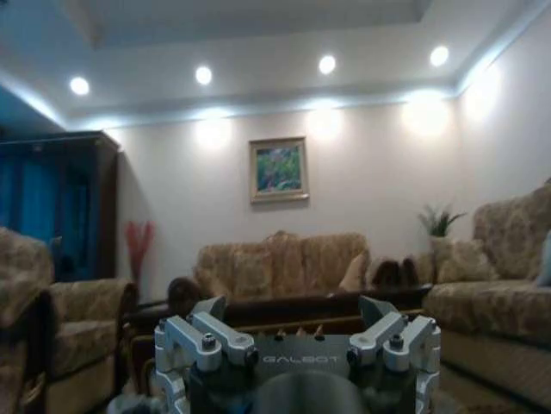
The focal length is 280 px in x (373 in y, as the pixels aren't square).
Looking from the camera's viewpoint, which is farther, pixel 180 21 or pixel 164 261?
pixel 164 261

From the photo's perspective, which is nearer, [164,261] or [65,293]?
[65,293]

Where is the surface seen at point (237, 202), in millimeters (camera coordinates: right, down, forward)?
(-548, -89, 3731)

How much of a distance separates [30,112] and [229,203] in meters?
2.563

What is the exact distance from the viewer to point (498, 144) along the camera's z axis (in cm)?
322.7

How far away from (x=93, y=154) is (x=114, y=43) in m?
1.056

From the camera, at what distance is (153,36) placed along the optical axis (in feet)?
9.684

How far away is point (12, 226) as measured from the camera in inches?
128.43

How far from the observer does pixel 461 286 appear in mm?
1891

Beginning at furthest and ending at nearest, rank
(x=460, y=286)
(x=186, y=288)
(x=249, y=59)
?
(x=249, y=59)
(x=186, y=288)
(x=460, y=286)

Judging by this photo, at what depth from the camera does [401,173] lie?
377.8 cm

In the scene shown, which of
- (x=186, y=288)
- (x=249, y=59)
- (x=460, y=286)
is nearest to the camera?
(x=460, y=286)

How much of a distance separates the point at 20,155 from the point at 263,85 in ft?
10.086

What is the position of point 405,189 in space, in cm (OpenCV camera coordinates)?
(171.8, -22.0, 374.7)

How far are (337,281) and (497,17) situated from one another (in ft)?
9.133

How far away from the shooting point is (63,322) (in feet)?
6.649

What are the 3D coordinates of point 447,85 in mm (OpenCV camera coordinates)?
(2370, -1315, 3890)

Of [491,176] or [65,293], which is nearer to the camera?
[65,293]

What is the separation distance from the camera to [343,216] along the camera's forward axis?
145.99 inches

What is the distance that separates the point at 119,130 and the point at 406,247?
4.070m

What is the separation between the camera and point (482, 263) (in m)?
2.164

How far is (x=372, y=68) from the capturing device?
3636 millimetres

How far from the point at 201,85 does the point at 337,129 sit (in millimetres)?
1896
